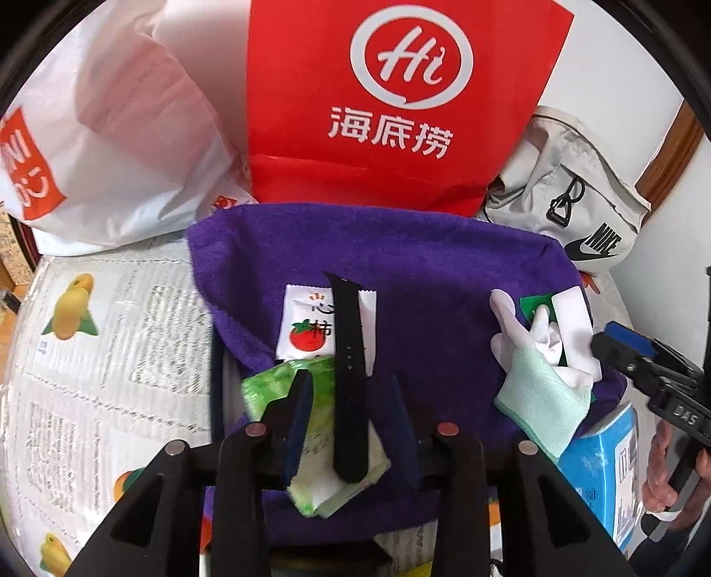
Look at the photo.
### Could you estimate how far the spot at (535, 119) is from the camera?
About 0.181 m.

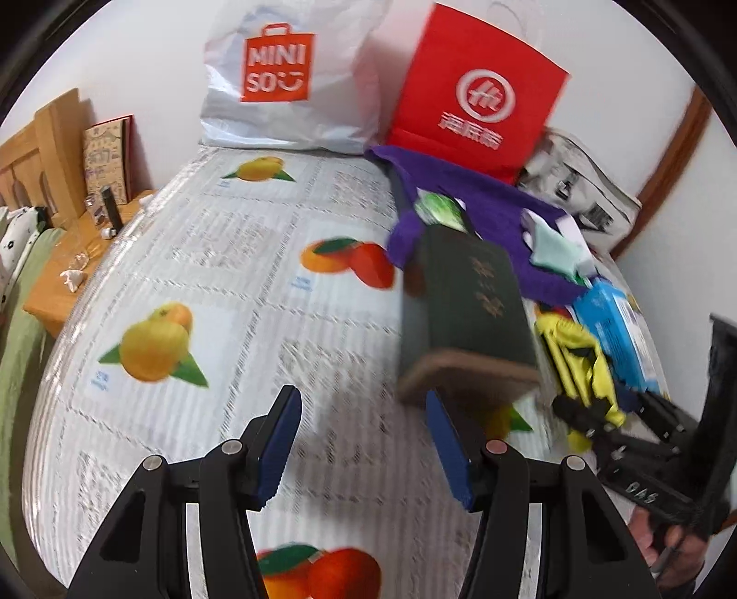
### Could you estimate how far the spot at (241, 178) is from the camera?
About 0.274 m.

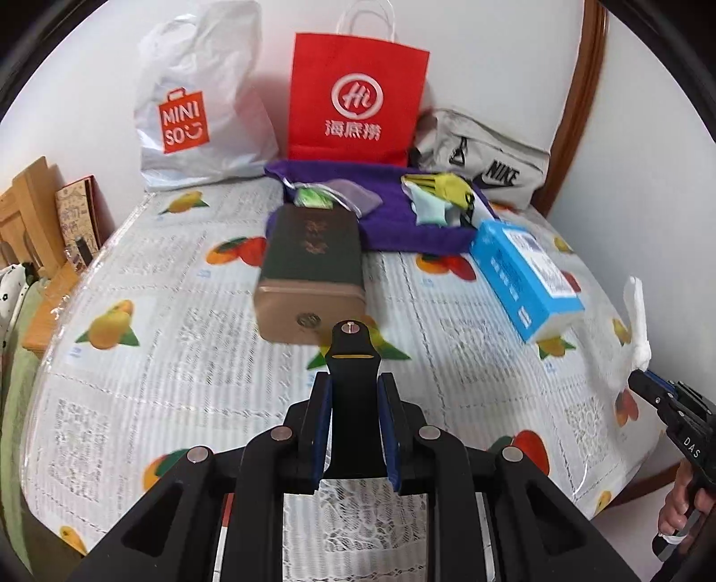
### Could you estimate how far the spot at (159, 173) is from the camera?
About 0.346 m.

